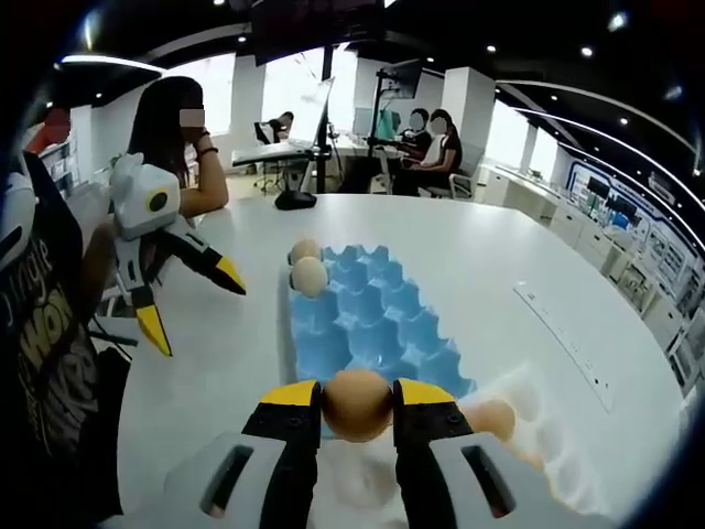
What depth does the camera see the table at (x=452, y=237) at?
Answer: It's 48 cm away.
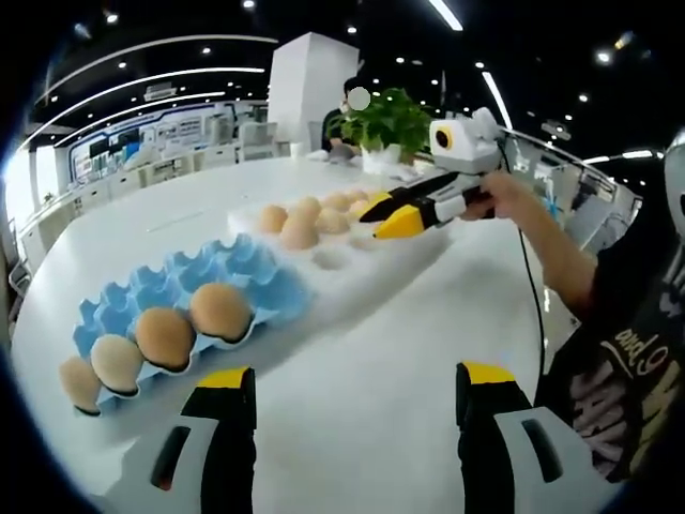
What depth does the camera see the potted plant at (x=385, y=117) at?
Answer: It's 61 cm away.
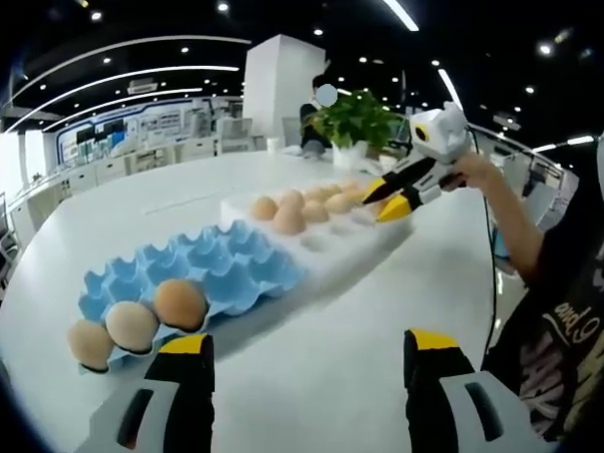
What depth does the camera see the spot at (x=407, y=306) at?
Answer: It's 19 cm away.
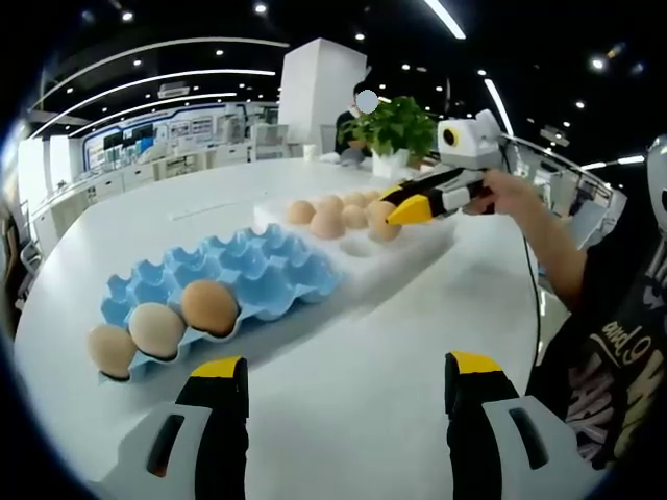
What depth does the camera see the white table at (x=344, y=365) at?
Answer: It's 15 cm away.
